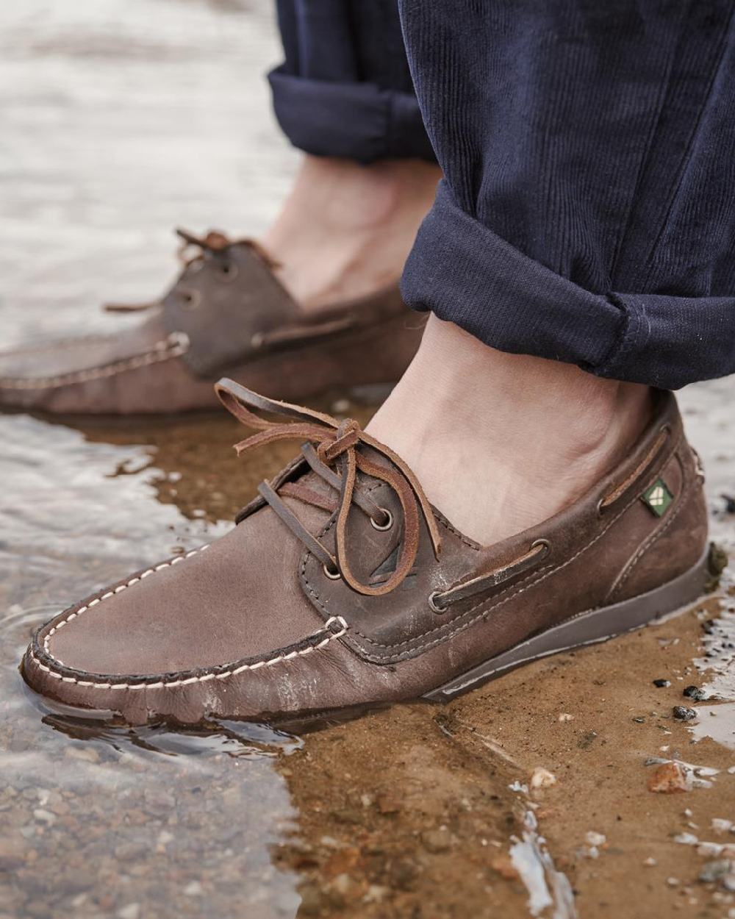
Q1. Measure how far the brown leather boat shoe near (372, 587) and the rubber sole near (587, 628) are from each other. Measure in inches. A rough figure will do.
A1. 4 in.

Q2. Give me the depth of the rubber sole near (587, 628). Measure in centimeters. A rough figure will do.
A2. 67 cm.

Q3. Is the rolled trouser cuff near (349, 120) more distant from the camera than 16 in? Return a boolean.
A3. True

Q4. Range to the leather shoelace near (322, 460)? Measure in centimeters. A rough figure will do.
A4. 64 cm.

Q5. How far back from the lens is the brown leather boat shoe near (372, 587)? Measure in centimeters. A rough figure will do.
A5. 62 cm.

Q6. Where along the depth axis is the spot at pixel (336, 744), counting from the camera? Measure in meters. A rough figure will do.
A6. 0.61 m.

